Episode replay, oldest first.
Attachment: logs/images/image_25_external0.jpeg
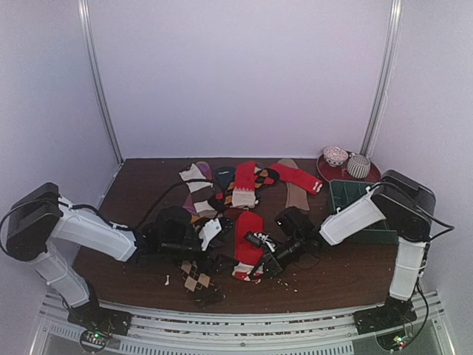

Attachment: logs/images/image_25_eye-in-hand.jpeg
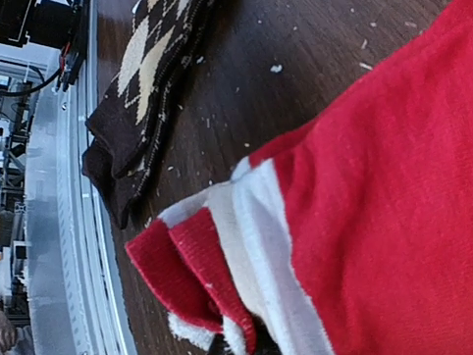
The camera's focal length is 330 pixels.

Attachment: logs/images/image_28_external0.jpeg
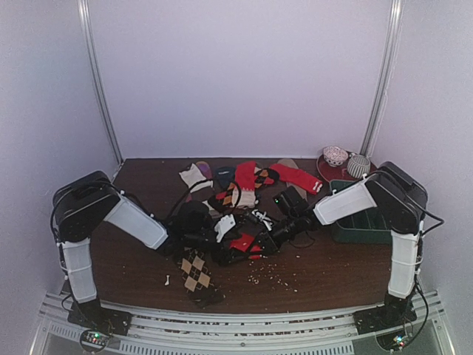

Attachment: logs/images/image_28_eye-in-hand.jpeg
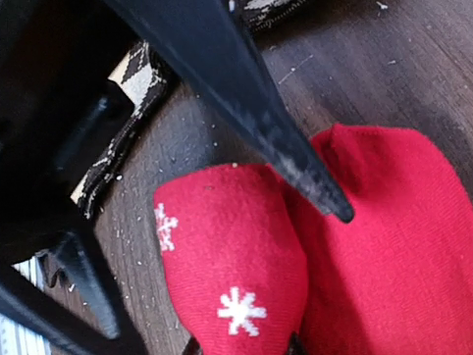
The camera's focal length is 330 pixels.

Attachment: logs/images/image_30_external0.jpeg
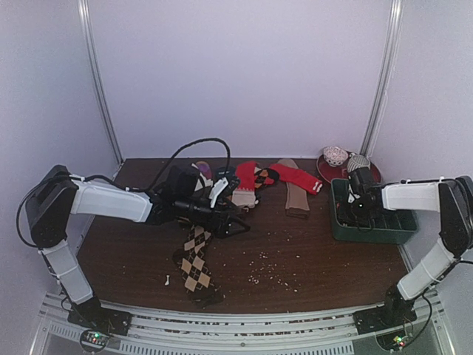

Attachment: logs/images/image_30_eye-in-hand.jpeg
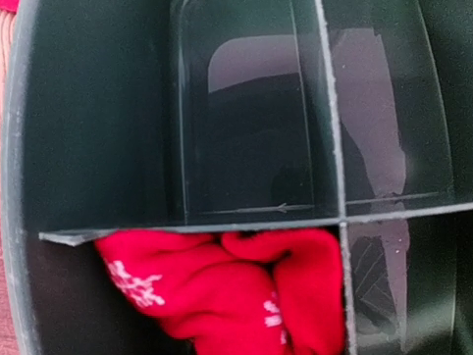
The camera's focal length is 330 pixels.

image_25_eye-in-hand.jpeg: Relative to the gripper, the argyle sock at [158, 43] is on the left.
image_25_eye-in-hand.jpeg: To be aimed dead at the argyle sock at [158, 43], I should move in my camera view up.
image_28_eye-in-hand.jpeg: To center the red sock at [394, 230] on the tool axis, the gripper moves 3.8 centimetres to the right and 4.1 centimetres up.
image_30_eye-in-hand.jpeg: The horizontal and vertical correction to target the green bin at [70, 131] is 4.1 centimetres to the left and 6.7 centimetres up.
